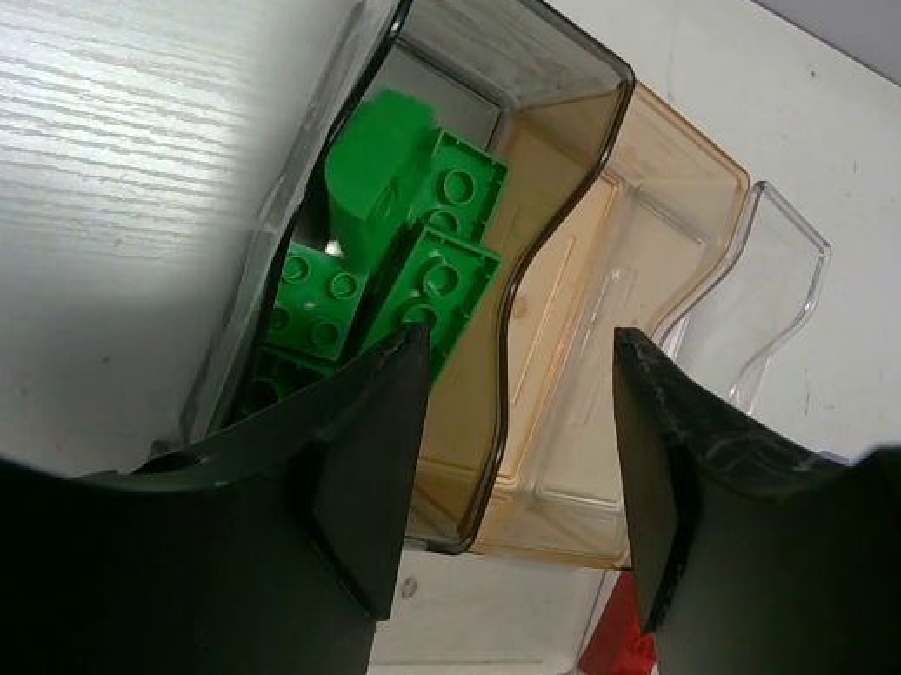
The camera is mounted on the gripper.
tool tip to the green lego at column 435, row 282 - 0.086 metres.
